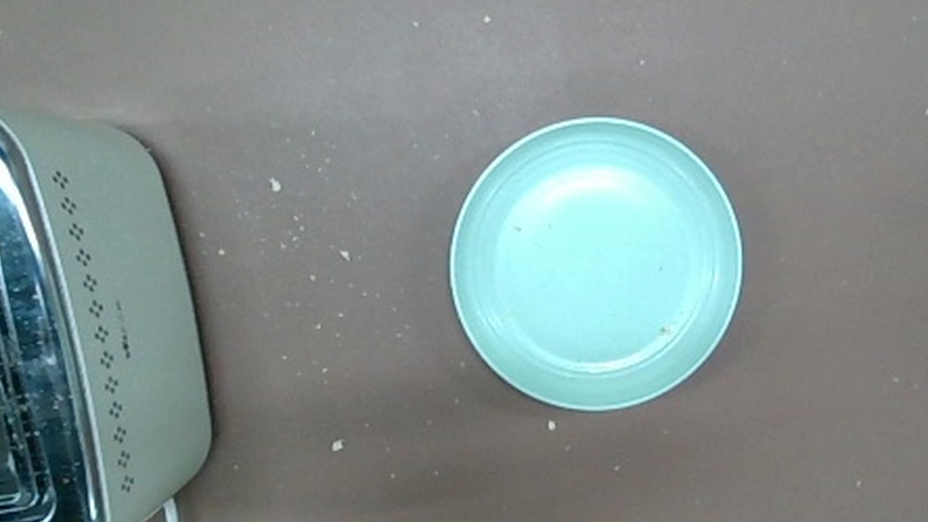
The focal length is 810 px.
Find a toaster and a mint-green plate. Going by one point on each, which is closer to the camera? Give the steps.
Toaster: at (40, 386), depth ≈ 37.4 cm
Mint-green plate: at (595, 261), depth ≈ 56.9 cm
Depths: 37.4 < 56.9
Closer to the camera: toaster
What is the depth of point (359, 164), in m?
0.553
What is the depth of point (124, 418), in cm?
42.2
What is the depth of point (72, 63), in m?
0.531
